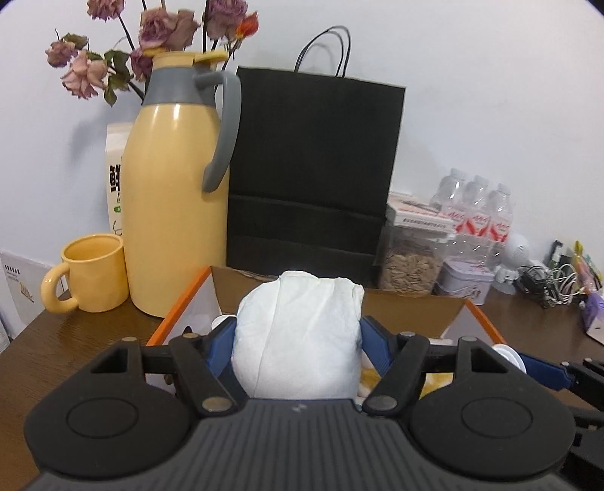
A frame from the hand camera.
> how much further is the point at column 315, row 57 than the point at column 293, row 71 from the cam
0.068 metres.
> Would you say the point at column 422, row 106 lies more than 1 metre from where the camera is? True or false?
False.
> whether the point at column 367, row 472 is farther from the viewer than the point at column 257, row 135
True or false?
False.
> I'd like the distance from the camera to the point at column 294, row 94.
0.368 metres.
> Depth of the point at column 274, row 23 from the viewer?
0.398 metres.
